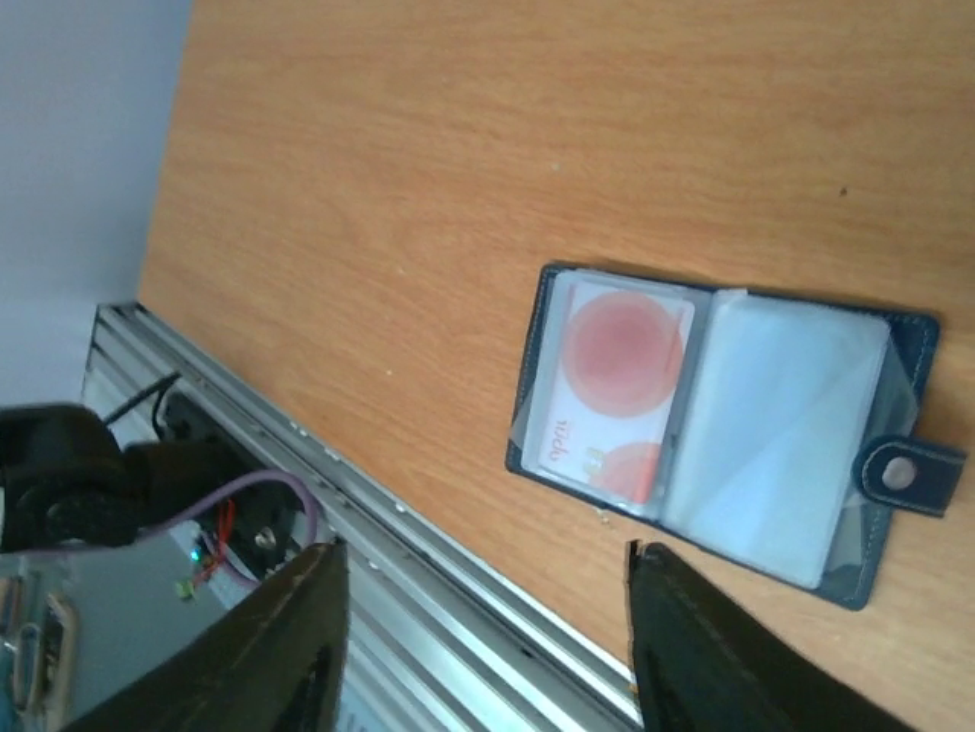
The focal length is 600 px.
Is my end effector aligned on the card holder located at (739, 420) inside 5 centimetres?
No.
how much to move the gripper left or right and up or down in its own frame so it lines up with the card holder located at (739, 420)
Right 9.5 centimetres and down 4.5 centimetres.
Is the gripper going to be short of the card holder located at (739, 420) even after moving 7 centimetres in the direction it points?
Yes.
